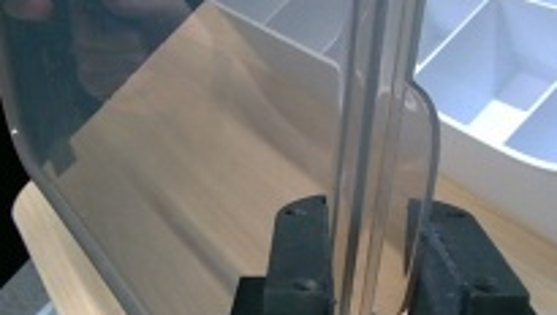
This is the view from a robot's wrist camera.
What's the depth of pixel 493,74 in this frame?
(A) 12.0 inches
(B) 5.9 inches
(A)
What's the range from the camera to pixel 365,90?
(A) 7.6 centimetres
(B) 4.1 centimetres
(A)
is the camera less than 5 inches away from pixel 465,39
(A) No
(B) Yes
(A)
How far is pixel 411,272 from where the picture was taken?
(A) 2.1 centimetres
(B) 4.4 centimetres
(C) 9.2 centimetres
(C)
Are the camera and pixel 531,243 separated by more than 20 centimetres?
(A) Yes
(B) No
(A)
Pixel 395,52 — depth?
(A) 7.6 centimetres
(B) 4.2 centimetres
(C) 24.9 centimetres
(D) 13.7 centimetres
(A)
